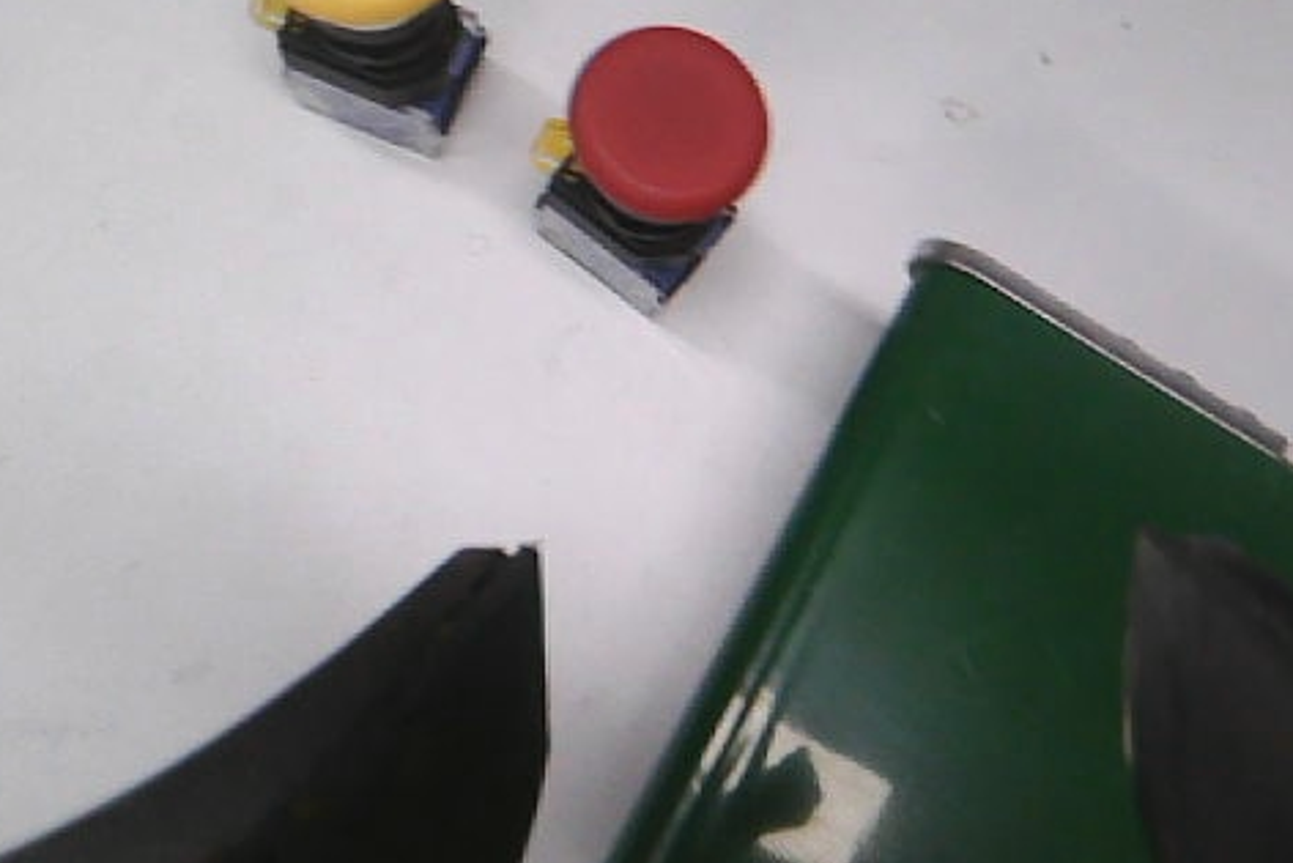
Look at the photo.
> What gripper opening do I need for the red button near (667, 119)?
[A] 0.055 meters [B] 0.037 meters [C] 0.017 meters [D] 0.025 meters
B
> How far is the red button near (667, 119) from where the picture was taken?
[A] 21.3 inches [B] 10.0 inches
B
